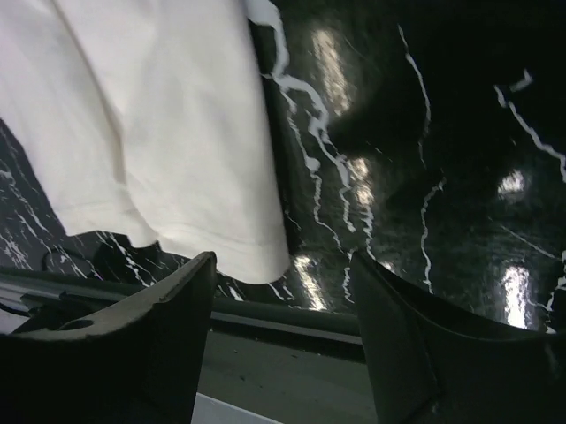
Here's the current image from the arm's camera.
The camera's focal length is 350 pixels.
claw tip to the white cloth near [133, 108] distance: 4.7 in
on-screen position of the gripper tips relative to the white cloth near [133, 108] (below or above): below
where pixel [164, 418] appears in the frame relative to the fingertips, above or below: below
